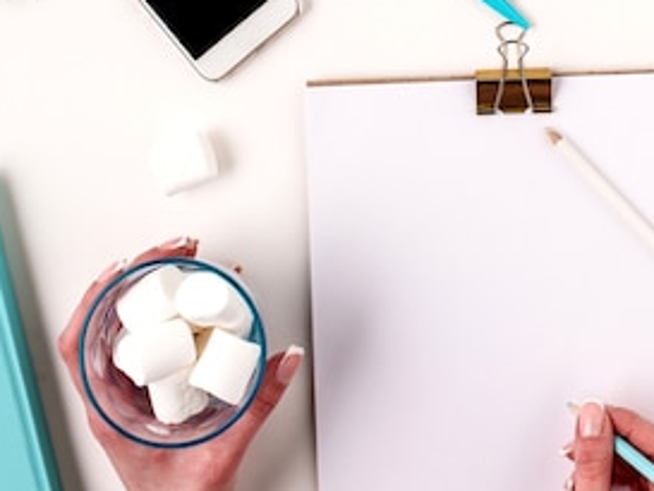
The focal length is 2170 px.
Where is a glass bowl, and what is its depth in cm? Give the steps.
Location: (137, 398)
Edges: (113, 279), (209, 437)
Span in the image = sqrt((209 - 113)^2 + (437 - 279)^2) = 185 px
Physical span ≈ 8.8 cm
Distance = focal length * physical span / span in the image = 2170 * 8.8 / 185 = 103.2 cm
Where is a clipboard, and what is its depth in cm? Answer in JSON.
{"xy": [492, 336], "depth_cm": 111.8}
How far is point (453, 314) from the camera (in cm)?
111.8
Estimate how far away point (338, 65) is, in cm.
112.0
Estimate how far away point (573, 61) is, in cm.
112.6
